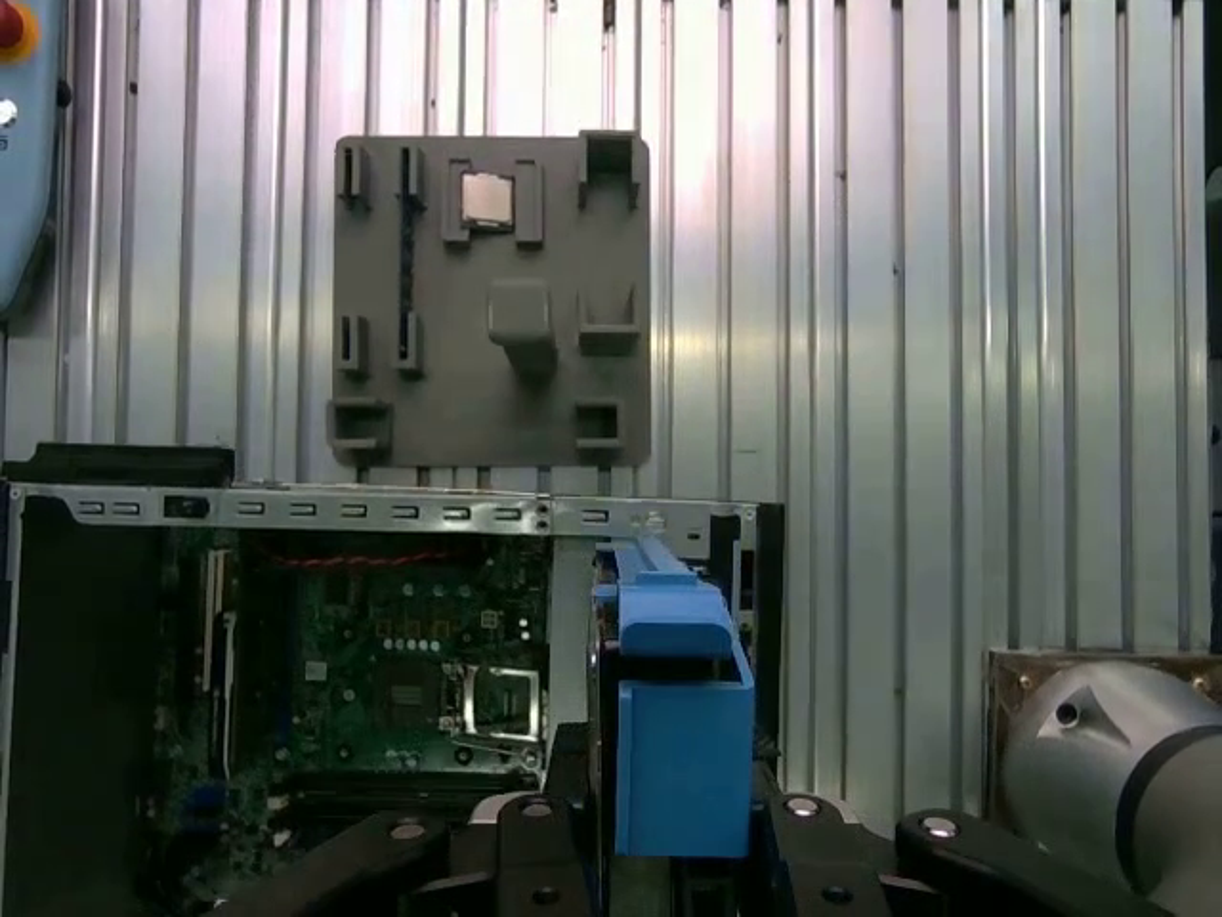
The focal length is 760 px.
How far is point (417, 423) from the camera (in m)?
0.493
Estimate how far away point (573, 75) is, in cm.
51.5
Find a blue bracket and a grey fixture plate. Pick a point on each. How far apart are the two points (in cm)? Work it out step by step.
Blue bracket: pixel (684, 740), depth ~ 11.5 cm
Grey fixture plate: pixel (493, 333), depth ~ 35.9 cm
Gap in the image plane ~ 12.3 cm
Depth gap = 35.9 - 11.5 = 24.4 cm
Straight-line distance = sqrt(gap in the image plane**2 + depth gap**2) = sqrt(12.3**2 + 24.4**2) = 27.3 cm
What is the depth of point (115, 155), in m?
0.502
